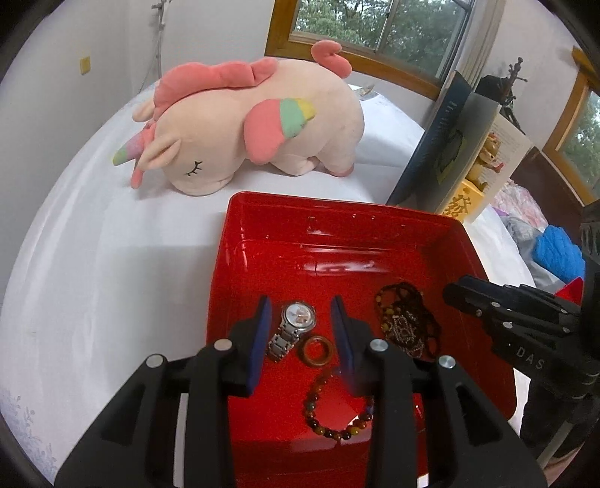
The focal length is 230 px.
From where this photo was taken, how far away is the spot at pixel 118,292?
17.2cm

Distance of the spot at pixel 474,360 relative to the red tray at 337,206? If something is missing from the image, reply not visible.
21.8cm

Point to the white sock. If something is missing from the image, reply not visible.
not visible

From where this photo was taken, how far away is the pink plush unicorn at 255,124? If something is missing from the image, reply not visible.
19.1cm

